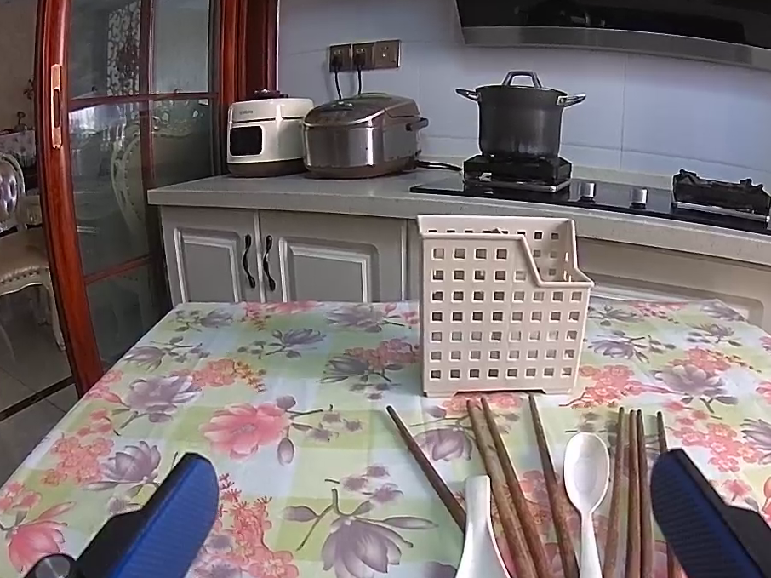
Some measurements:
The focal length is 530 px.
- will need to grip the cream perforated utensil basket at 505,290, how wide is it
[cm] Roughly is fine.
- 14 cm
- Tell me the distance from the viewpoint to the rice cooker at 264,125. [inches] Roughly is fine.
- 52 in
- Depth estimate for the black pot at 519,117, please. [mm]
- 1059 mm
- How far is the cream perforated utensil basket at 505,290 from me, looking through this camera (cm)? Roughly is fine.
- 43 cm
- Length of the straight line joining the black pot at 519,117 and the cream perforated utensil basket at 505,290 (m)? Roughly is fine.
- 0.75 m
